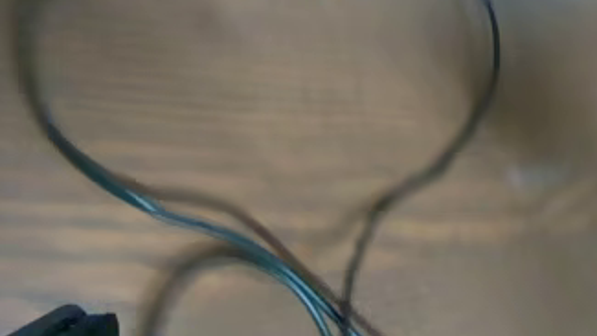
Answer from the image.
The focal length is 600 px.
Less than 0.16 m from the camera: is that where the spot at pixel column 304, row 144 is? No.
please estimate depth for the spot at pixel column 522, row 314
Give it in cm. Approximately 40.2 cm.
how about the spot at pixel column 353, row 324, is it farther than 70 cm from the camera No.
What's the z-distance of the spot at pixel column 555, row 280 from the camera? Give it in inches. Approximately 16.9 in.
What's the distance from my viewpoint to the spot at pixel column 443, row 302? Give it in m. Approximately 0.361 m.
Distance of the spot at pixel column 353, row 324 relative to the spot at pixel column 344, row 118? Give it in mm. Approximately 113 mm.
